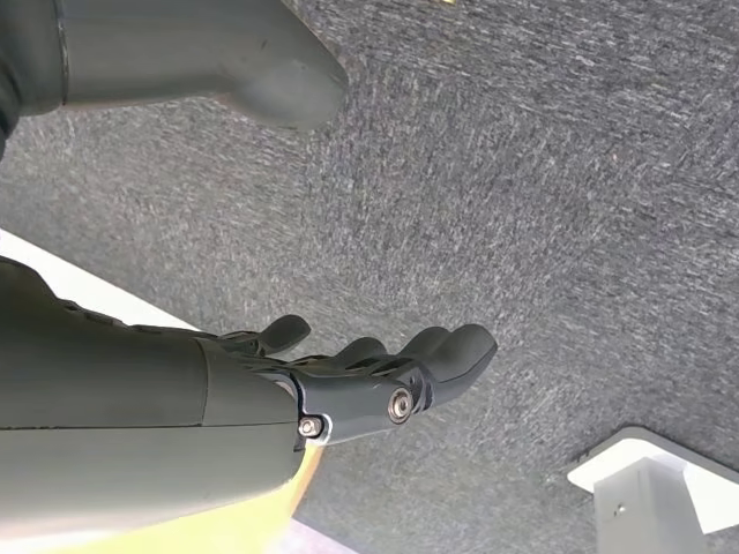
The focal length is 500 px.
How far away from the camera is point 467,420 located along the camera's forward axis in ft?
4.29

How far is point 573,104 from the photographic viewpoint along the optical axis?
2.191 ft

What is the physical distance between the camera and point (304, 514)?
251.4 centimetres

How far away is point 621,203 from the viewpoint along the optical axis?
739 mm

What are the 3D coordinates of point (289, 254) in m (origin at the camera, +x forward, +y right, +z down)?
(1.105, -0.179, -0.050)

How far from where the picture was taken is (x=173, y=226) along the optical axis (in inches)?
47.12

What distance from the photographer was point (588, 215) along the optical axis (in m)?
0.77

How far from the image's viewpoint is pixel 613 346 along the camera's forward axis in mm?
940

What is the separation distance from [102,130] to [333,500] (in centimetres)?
178.9

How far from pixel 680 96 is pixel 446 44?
296mm

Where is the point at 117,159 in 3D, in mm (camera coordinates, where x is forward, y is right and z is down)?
(1102, -570, -264)

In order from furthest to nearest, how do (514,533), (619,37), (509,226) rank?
(514,533), (509,226), (619,37)

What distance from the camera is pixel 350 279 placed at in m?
1.09

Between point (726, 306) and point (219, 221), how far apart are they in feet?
3.19

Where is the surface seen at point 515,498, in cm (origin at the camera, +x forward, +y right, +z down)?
(151.6, 44.5, 67.6)

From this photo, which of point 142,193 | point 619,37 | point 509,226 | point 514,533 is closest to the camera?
point 619,37

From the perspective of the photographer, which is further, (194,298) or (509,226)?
(194,298)

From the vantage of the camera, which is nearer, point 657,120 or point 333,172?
point 657,120

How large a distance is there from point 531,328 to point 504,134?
1.370ft

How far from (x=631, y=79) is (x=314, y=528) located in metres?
2.59

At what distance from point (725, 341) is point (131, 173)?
1.22 m

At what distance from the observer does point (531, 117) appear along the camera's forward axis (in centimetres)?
69.9
